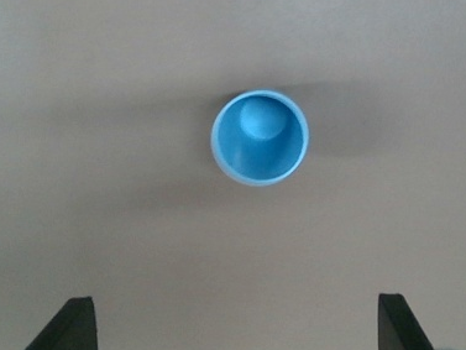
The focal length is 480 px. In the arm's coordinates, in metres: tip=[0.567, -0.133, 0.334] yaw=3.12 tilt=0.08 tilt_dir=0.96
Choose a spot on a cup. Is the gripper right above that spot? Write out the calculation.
Cup: at (260, 139)
Going straight down, the gripper lands at: (269, 128)
Offset right in the picture ≈ -0.010 m
Offset up in the picture ≈ -0.011 m
Picture right, in the arm's axes = (cos(yaw), sin(yaw)) = (cos(3.12), sin(3.12)) = (-1.000, 0.022)
Picture up, in the arm's axes = (-sin(yaw), cos(yaw)) = (-0.022, -1.000)
Move = offset right × picture right + offset up × picture up = -0.010 × (-1.000, 0.022) + (-0.011) × (-0.022, -1.000) = (0.010, 0.011) m
Target = tip + move = (0.567, -0.133) + (0.010, 0.011) = (0.577, -0.122) m
Length of the move = √(0.010² + 0.011²) = 0.015 m
Lined up (within 0.02 m)? 0.015 < 0.02, so yes
